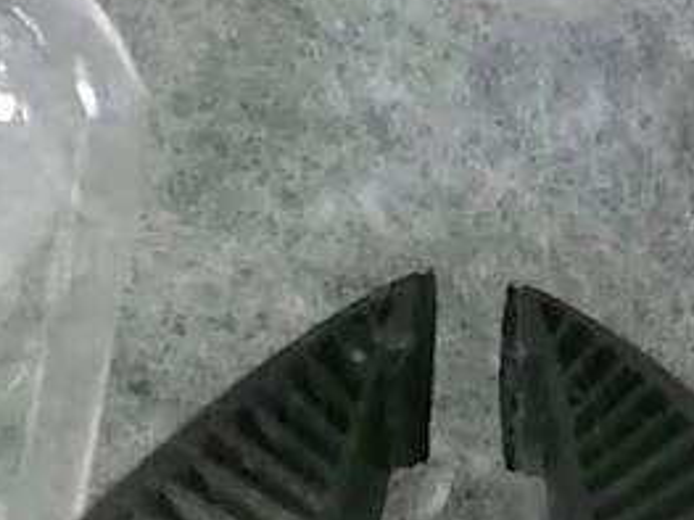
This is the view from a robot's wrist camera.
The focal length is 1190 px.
| depth reading for point (151,83) (cm) | 14.1 |
| point (35,352)–point (122,88) distance (cm) | 3.1 |
| distance camera to point (122,88) (cm) | 14.1 |
